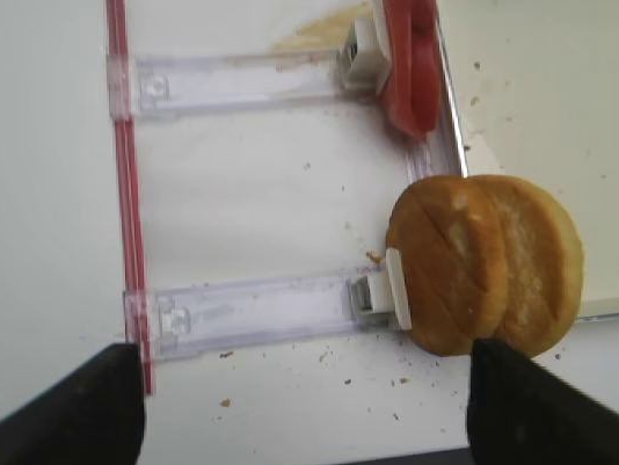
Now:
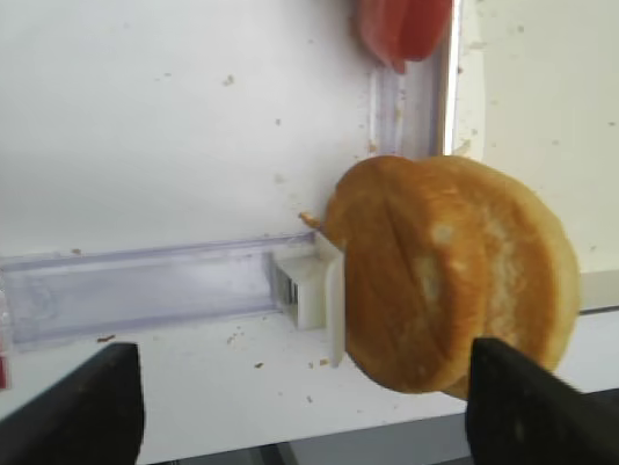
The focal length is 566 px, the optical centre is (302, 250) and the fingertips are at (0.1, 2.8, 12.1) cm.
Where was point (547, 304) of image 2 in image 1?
[553, 242]
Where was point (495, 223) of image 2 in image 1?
[503, 203]
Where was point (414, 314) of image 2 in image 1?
[455, 270]
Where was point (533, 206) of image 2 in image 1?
[525, 184]
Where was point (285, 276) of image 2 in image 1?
[359, 285]
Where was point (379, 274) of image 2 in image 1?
[427, 257]
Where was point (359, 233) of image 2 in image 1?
[409, 236]
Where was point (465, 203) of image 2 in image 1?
[475, 186]
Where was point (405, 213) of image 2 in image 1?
[434, 203]
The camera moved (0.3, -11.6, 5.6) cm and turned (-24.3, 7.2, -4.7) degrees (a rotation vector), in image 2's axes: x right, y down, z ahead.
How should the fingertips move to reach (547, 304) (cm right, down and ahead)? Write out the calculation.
Same point in image 1: (553, 242)
Lens distortion: small
With the camera's turn undone = (553, 242) rotated by (24.3, -7.2, 4.7) degrees = (500, 12)
Parallax in y = 12 - 304 = -292 px
Pixels from centre = 12 - 250 = -238 px
Depth = (focal length * move down - pixels from centre * move ahead) / parallax = (566 * (-11.6) - (-238) * 5.6) / (-292) = (-6565.6 - (-1332.8)) / (-292) = -5232.8 / (-292) = 17.9 cm
Right of the camera = (x - centre x) * depth / focal length = (547 - 302) * 17.9 / 566 = 7.7 cm
Down from the camera = (y - centre y) * depth / focal length = (304 - 250) * 17.9 / 566 = 1.7 cm
Offset = (right, down, depth) - fingertips = (7.7, 1.7, 17.9) - (0.1, 2.8, 12.1) = (7.6, -1.1, 5.8) cm
Is that point where the fingertips would close? no
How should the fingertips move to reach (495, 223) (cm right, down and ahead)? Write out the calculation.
Same point in image 1: (503, 203)
Lens distortion: small
With the camera's turn undone = (503, 203) rotated by (24.3, -7.2, 4.7) degrees = (459, -40)
Parallax in y = -40 - 223 = -263 px
Pixels from centre = -40 - 250 = -290 px
Depth = (focal length * move down - pixels from centre * move ahead) / parallax = (566 * (-11.6) - (-290) * 5.6) / (-263) = (-6565.6 - (-1624)) / (-263) = -4941.6 / (-263) = 18.8 cm
Right of the camera = (x - centre x) * depth / focal length = (495 - 302) * 18.8 / 566 = 6.4 cm
Down from the camera = (y - centre y) * depth / focal length = (223 - 250) * 18.8 / 566 = -0.9 cm
Offset = (right, down, depth) - fingertips = (6.4, -0.9, 18.8) - (0.1, 2.8, 12.1) = (6.3, -3.7, 6.7) cm
Is that point where the fingertips would close? no
